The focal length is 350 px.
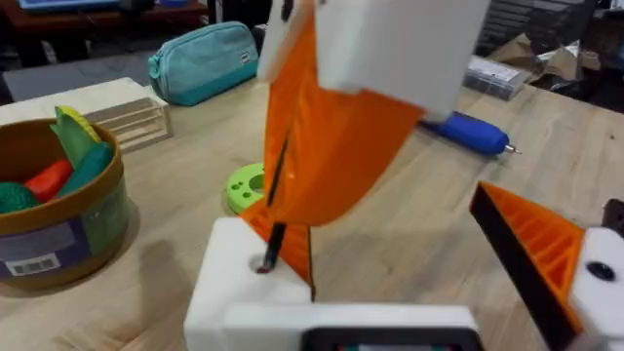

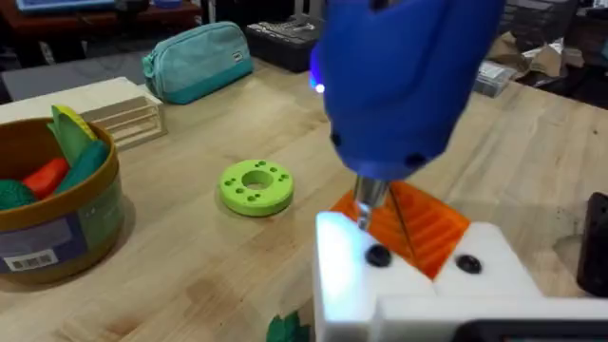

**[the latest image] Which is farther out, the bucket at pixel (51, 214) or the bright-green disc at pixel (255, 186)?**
The bright-green disc.

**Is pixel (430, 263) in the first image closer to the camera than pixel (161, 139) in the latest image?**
Yes.

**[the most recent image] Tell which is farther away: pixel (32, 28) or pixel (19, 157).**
Pixel (32, 28).

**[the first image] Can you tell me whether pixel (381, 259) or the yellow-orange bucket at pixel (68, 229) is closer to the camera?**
The yellow-orange bucket at pixel (68, 229).

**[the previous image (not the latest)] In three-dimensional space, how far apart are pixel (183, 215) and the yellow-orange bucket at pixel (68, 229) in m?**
0.13 meters.

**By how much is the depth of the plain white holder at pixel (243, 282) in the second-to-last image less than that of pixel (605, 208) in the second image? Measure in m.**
0.33 meters.

